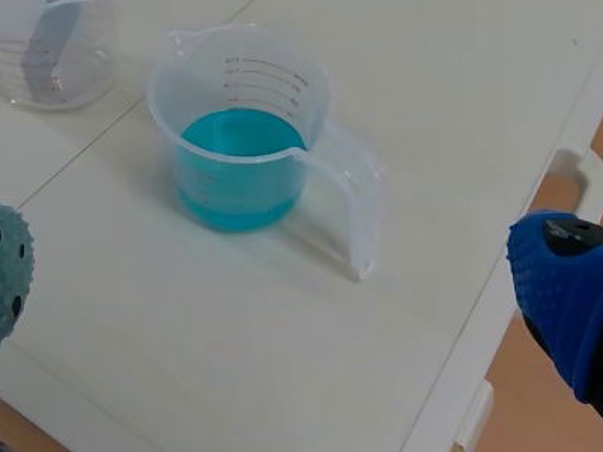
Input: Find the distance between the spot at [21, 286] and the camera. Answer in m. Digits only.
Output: 0.109
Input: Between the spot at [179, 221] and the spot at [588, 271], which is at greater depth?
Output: spot at [179, 221]
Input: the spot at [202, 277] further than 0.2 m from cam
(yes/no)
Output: Yes.
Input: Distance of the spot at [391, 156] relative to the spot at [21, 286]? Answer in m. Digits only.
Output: 0.309
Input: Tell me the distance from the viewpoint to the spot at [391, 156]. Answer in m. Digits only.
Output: 0.392
